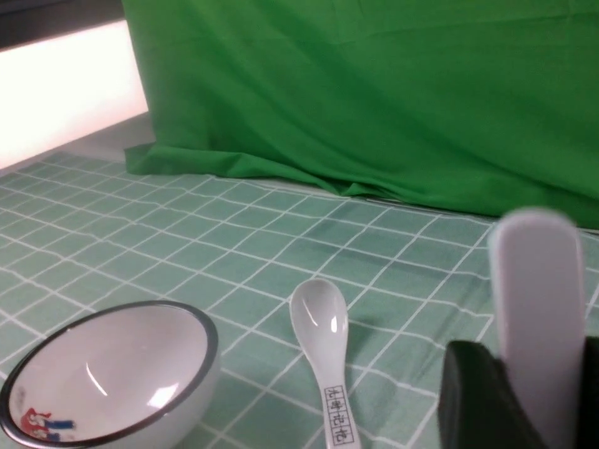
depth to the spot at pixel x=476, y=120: 46 centimetres
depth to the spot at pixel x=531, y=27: 41 centimetres
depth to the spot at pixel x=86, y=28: 185 centimetres
